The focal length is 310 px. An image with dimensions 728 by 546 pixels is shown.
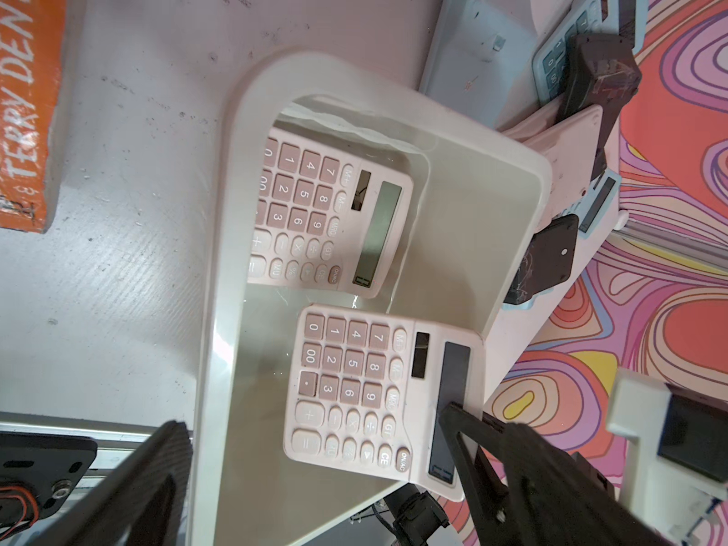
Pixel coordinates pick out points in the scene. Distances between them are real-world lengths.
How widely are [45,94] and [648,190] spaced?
0.954 meters

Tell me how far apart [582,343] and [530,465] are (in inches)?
34.02

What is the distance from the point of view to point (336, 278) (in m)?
0.291

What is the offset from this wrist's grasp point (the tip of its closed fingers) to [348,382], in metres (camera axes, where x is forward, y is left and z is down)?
(0.131, 0.011, 0.026)

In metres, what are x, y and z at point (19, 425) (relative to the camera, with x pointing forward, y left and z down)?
(0.222, 0.251, 0.104)

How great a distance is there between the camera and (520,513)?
0.288ft

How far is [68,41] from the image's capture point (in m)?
0.125

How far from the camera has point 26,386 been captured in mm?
216

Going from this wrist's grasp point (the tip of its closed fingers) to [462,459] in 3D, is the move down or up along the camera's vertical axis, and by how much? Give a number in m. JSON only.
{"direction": "down", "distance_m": 0.078}

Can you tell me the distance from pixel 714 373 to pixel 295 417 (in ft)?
2.842

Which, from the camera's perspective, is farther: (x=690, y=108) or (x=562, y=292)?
(x=562, y=292)

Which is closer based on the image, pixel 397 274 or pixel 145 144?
pixel 145 144

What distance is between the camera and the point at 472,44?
26.6 cm

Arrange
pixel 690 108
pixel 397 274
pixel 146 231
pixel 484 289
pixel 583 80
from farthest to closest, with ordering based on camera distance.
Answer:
pixel 690 108
pixel 583 80
pixel 397 274
pixel 484 289
pixel 146 231

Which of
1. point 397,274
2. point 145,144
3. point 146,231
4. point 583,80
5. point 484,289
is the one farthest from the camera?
point 583,80

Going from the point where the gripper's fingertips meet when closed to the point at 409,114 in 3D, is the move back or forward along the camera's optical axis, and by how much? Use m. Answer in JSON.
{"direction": "forward", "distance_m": 0.028}

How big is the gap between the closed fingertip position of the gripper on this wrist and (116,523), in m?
0.060

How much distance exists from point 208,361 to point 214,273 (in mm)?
35

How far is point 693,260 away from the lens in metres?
0.715

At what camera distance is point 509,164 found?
0.183 m

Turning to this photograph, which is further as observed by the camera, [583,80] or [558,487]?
[583,80]

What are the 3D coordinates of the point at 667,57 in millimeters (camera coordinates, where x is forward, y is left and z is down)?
(457, -458, -305)

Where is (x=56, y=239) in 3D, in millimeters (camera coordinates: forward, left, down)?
(190, 193, -20)

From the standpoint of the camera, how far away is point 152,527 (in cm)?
7.0

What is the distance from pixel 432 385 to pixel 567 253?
0.373 m

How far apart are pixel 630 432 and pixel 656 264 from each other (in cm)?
82.3

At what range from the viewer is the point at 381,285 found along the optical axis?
31.8cm
